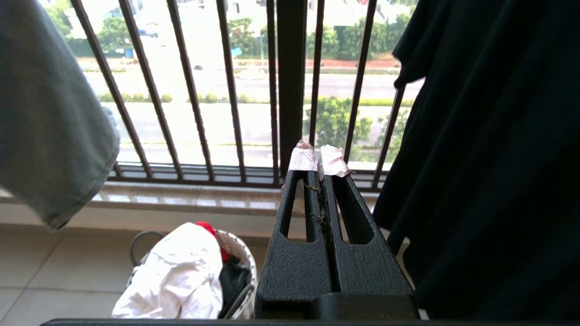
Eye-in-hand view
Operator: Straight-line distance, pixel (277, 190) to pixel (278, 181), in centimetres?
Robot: ~4cm
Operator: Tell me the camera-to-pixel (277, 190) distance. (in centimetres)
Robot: ~128cm
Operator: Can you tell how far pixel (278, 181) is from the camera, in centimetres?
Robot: ~126cm
